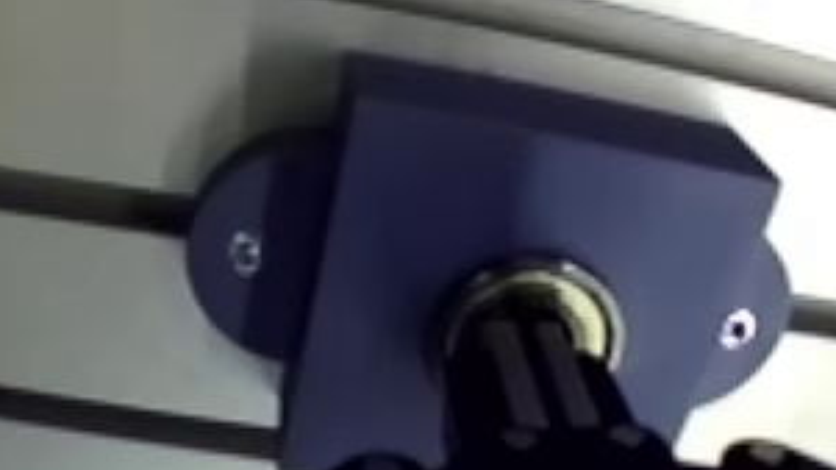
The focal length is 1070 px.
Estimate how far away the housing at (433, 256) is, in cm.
19.0
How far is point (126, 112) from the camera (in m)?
0.188
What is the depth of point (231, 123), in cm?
19.0
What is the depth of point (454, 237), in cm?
17.3
